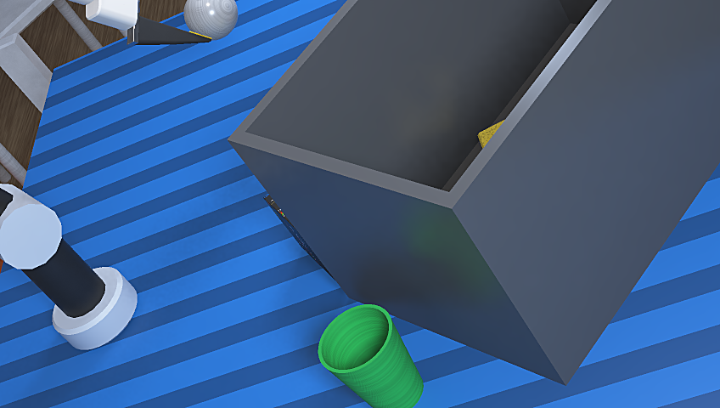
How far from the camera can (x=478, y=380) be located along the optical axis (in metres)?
1.095

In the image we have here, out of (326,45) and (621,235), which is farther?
(326,45)

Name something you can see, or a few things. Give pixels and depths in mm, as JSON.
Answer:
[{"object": "cup", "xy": [362, 342], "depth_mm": 1119}]

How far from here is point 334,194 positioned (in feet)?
3.402

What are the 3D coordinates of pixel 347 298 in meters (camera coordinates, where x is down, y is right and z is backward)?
(0.088, -0.011, -1.234)

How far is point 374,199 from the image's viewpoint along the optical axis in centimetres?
99.1

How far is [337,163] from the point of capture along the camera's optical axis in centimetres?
100.6

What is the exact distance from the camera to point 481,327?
106.6 cm

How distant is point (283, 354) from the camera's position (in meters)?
1.226

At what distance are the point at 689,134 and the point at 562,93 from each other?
176mm

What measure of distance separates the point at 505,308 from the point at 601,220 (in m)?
0.108

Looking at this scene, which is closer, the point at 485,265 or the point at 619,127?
the point at 485,265

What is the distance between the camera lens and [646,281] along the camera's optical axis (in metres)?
1.080

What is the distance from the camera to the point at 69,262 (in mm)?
1319

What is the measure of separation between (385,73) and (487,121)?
0.151 m

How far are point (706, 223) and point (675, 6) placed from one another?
0.183 m

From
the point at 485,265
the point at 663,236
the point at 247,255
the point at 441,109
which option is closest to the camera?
the point at 485,265

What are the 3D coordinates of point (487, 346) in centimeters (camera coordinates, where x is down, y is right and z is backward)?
(11.7, 10.5, -109.3)
